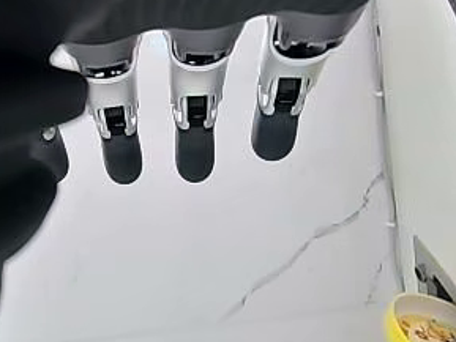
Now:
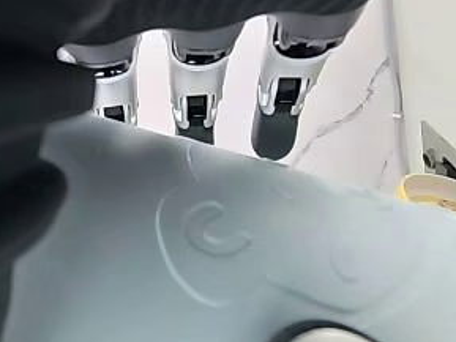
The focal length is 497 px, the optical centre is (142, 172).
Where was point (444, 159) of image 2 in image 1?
[433, 277]
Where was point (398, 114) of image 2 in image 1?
[392, 223]
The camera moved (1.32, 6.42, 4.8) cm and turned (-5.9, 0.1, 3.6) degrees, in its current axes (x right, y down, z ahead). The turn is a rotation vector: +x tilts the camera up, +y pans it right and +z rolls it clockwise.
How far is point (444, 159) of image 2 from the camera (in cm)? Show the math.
In image 1: (433, 277)
Lens distortion: small
Corrected for the turn = (433, 277) rotated by (5.9, -0.1, -3.6) degrees = (432, 206)
Disparity in y = 206 - 159 = 47 px
Pixels from centre = 206 - 172 = 34 px
Depth = (focal length * move down - pixels from centre * move ahead) / disparity = (497 * 6.42 - 34 * 4.8) / 47 = (3190.74 - 163.2) / 47 = 3027.54 / 47 = 64.4 cm
